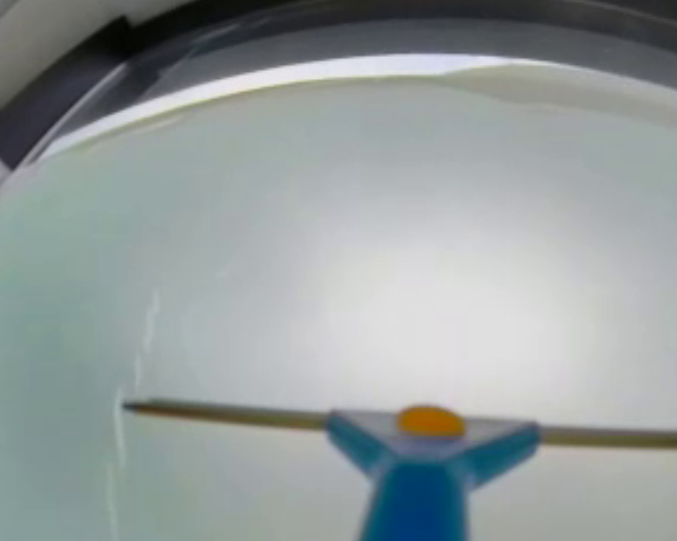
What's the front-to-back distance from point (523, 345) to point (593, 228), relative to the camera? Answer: 48 mm behind.
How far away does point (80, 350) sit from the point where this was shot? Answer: Close to 271 mm.
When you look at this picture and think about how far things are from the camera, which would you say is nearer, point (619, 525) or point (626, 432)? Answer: Point (619, 525) is nearer.
